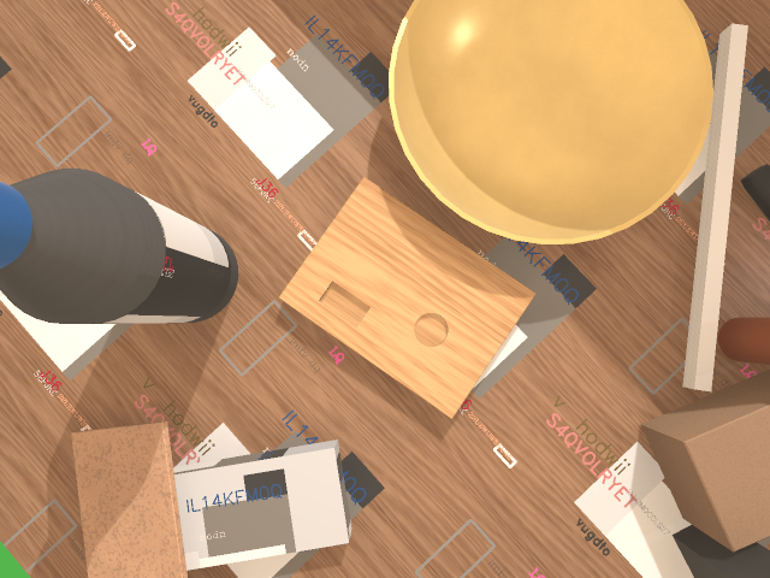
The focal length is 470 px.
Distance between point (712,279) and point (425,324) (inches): 7.2
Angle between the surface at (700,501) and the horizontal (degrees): 90
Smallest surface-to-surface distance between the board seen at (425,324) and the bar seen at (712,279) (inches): 4.1
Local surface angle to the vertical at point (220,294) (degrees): 0
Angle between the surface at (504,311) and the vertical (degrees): 90
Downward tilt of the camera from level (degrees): 86
